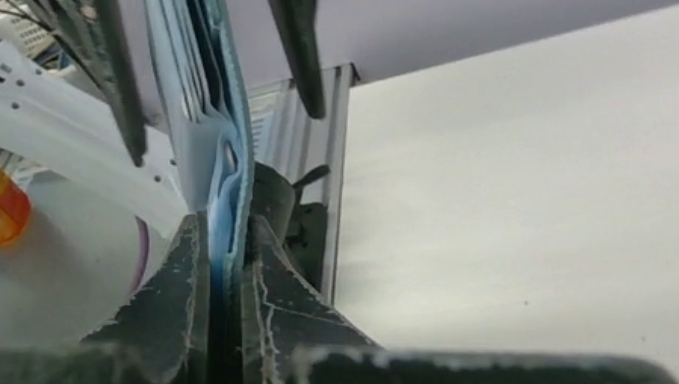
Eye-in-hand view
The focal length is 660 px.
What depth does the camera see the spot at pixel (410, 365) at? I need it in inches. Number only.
1.4
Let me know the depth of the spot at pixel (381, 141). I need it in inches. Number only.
26.4
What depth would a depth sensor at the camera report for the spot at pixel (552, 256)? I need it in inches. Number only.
20.7
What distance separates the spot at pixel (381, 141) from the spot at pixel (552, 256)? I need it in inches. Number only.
8.3
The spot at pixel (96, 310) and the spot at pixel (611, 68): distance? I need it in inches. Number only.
21.5
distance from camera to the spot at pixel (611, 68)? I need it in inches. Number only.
24.6
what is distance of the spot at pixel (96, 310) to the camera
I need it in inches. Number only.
25.7
